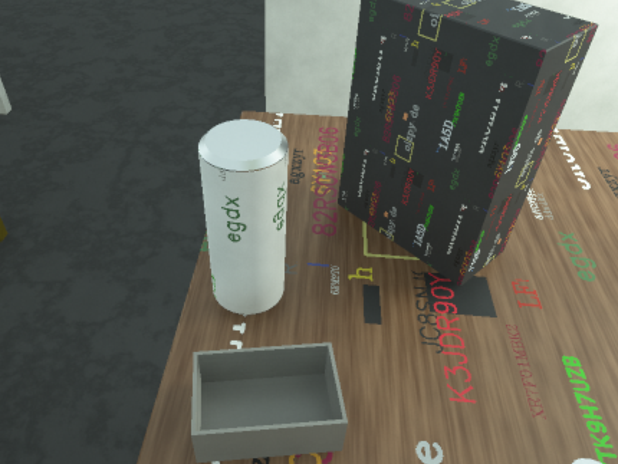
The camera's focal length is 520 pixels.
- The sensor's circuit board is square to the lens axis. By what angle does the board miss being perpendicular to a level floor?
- Around 42°.
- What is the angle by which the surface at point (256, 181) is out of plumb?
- Around 0°.
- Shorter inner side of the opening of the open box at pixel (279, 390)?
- Around 2 in.
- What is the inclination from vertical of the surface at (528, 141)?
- Around 0°.
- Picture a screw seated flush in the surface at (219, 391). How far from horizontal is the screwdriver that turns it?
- Around 90°.
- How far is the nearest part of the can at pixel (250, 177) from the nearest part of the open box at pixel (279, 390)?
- Around 2 in.
